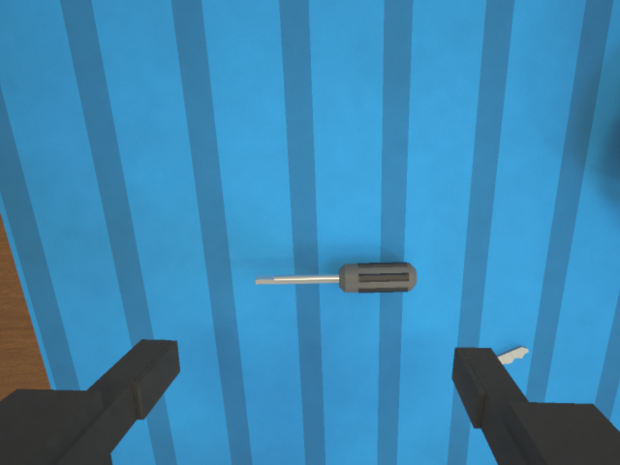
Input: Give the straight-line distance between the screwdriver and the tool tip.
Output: Distance from the claw tips to the screwdriver is estimated at 0.070 m.
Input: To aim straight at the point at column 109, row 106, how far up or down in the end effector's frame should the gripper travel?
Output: In the wrist view, the vertical jog that puts the tool tip in line with the point at column 109, row 106 is 0.086 m up.
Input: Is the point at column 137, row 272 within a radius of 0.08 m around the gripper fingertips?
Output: no
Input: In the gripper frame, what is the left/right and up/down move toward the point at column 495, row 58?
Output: The sideways and vertical offset from the gripper's axis to the point at column 495, row 58 is 0.081 m right and 0.108 m up.
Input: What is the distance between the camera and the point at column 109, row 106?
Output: The point at column 109, row 106 appears at a camera distance of 0.167 m.
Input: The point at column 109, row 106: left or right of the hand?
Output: Aligning the TCP with the point at column 109, row 106 requires a shift to the left.
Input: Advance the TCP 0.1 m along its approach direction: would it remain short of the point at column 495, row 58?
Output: no
